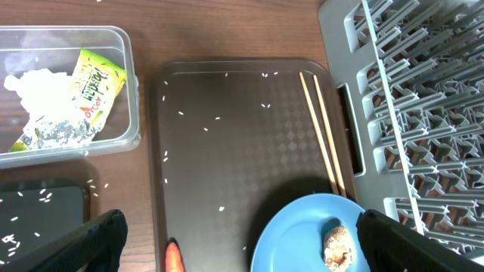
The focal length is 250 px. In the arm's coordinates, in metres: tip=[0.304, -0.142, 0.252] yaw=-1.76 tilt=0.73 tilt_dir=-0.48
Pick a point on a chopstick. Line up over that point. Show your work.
Chopstick: pixel (306, 93)
Where the gripper would land: (197, 203)
Offset right in the picture ≈ 0.169 m
Offset up in the picture ≈ 0.177 m
Picture right, in the arm's axes = (cos(yaw), sin(yaw)) = (cos(-1.76), sin(-1.76)) = (-0.188, -0.982)
Picture up, in the arm's axes = (-sin(yaw), cos(yaw)) = (0.982, -0.188)
Move = offset right * picture right + offset up * picture up = 0.169 * (-0.188, -0.982) + 0.177 * (0.982, -0.188) = (0.142, -0.199) m
Goal = tip + move = (0.304, -0.142) + (0.142, -0.199) = (0.446, -0.341) m
Length of the move = sqrt(0.142^2 + (-0.199)^2) = 0.244 m
Lined up before the move (within 0.02 m)? 0.244 >= 0.02, so no
